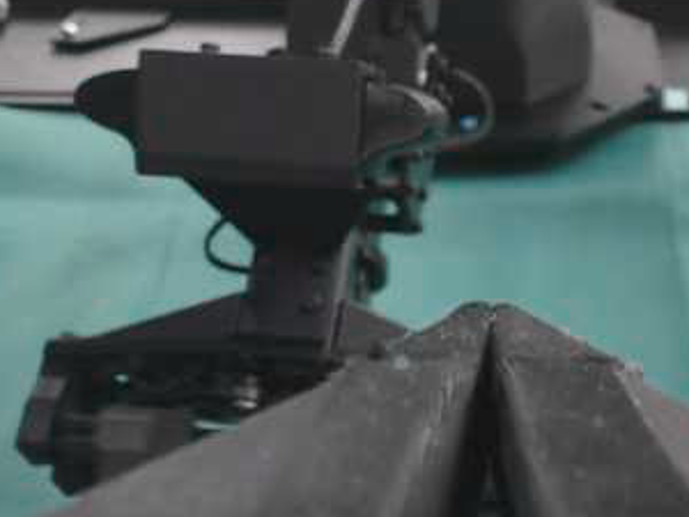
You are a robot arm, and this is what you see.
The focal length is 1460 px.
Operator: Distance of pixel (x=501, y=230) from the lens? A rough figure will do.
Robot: 61 cm
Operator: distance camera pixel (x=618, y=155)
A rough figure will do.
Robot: 65 cm
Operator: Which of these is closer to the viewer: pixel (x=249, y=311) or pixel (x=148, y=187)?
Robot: Pixel (x=249, y=311)
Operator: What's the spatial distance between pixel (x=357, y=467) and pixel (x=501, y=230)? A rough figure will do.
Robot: 54 cm
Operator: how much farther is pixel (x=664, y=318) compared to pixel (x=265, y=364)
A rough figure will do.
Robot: 18 cm
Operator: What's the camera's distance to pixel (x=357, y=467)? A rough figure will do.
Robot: 7 cm
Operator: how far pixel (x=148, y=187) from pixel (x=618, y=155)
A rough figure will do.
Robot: 21 cm
